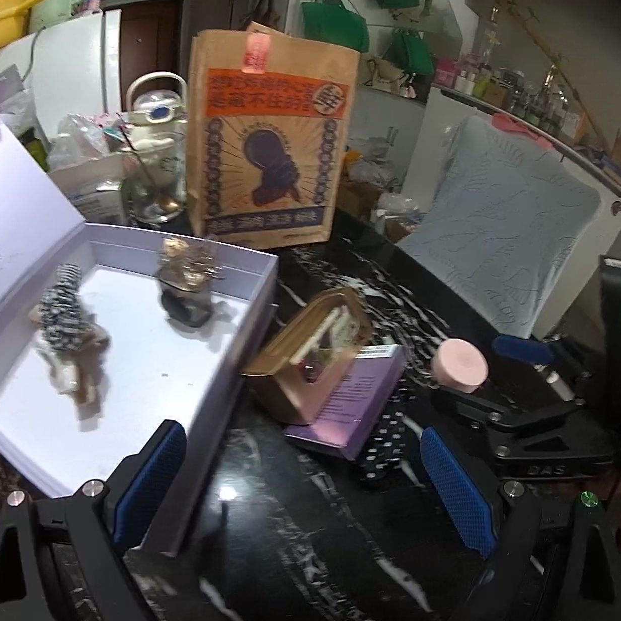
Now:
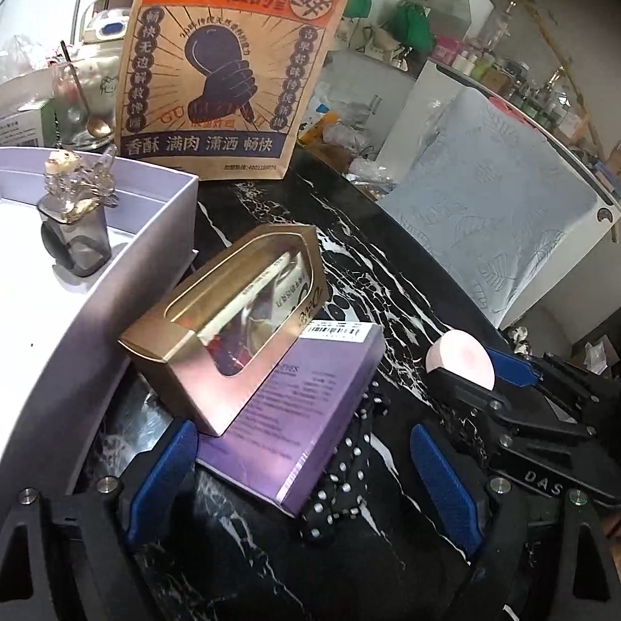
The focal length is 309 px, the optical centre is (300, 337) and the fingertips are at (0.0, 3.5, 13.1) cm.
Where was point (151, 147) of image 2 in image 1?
[227, 226]
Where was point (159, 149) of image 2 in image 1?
[233, 227]
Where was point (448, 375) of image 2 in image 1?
[450, 392]
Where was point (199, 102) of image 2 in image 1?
[259, 190]
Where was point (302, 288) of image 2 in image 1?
[351, 327]
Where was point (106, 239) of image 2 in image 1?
[210, 300]
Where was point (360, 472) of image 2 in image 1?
[396, 434]
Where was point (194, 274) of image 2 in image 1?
[282, 327]
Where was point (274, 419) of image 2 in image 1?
[338, 405]
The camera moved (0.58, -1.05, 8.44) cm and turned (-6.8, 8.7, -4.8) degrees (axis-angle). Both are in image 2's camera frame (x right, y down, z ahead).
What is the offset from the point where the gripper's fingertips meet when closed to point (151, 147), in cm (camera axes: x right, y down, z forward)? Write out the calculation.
Match in image 1: (227, 226)
Lens distortion: too large to triangulate
Depth ≈ 17.9 cm
Right of the camera ≈ -11.2 cm
Down from the camera ≈ -14.3 cm
From the fingertips = (right, down, depth) − fingertips = (-11.2, -14.3, 17.9) − (0.0, 3.5, 13.1) = (-11.2, -17.8, 4.8) cm
Would closing now pinch that exact spot? no
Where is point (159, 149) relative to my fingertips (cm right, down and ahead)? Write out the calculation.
Match in image 1: (233, 227)
Lens distortion: too large to triangulate
Depth ≈ 18.4 cm
Right of the camera ≈ -10.7 cm
Down from the camera ≈ -14.2 cm
From the fingertips = (right, down, depth) − fingertips = (-10.7, -14.2, 18.4) − (0.0, 3.5, 13.1) = (-10.7, -17.7, 5.3) cm
Would closing now pinch that exact spot? no
